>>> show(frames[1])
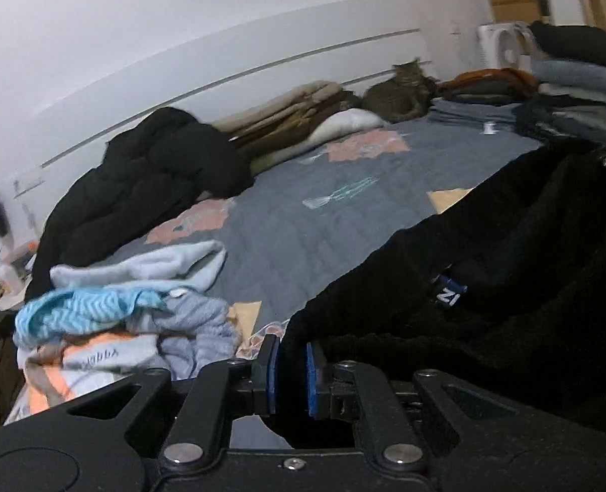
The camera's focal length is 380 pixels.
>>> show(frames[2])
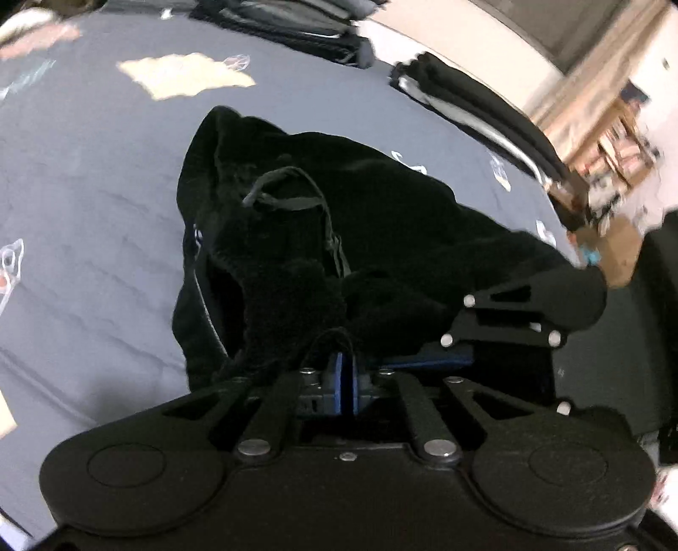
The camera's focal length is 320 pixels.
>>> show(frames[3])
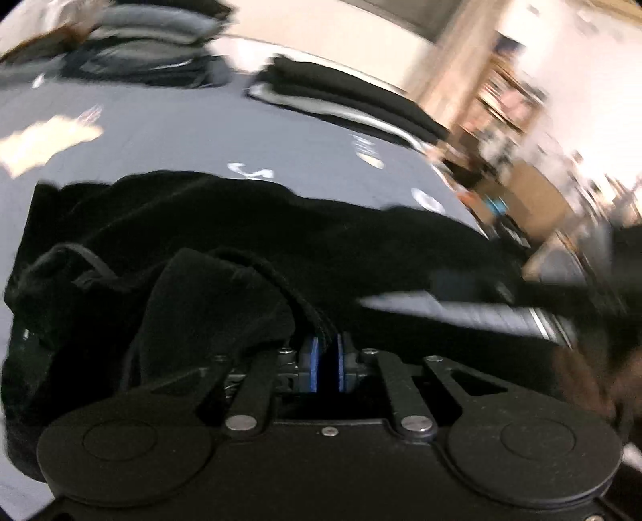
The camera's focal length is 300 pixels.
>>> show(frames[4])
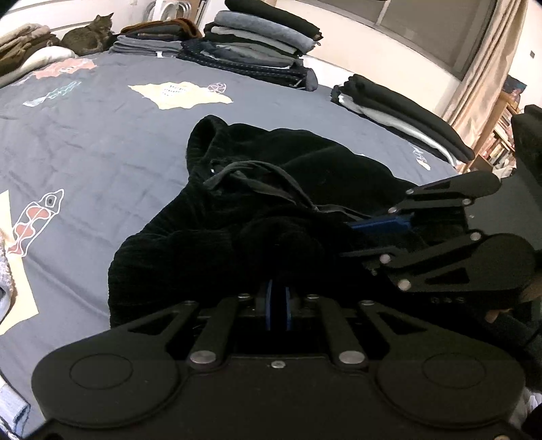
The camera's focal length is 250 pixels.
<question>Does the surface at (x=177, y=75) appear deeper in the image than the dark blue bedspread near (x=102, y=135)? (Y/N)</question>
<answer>Y</answer>
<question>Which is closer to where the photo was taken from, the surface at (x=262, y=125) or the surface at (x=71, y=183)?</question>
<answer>It's the surface at (x=71, y=183).</answer>
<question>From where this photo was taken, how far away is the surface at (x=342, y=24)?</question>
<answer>Roughly 1.31 meters from the viewpoint.</answer>
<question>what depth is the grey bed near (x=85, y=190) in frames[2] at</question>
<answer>Around 0.21 meters.</answer>
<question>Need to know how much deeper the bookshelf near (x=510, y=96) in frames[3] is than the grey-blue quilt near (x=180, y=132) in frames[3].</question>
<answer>The bookshelf near (x=510, y=96) in frames[3] is 1.05 meters farther back.</answer>
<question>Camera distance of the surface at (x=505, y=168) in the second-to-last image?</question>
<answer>I'd estimate 1.63 meters.</answer>
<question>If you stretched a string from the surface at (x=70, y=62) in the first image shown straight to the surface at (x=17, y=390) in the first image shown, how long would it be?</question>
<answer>Looks like 1.19 meters.</answer>
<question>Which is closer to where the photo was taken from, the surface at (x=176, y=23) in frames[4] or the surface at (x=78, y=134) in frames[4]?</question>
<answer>The surface at (x=78, y=134) in frames[4] is the nearer one.</answer>
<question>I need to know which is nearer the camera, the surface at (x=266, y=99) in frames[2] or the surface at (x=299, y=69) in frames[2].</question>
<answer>The surface at (x=266, y=99) in frames[2] is the nearer one.</answer>
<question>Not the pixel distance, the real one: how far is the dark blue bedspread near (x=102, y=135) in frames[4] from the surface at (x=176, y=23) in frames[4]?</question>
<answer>It's about 0.79 meters.</answer>
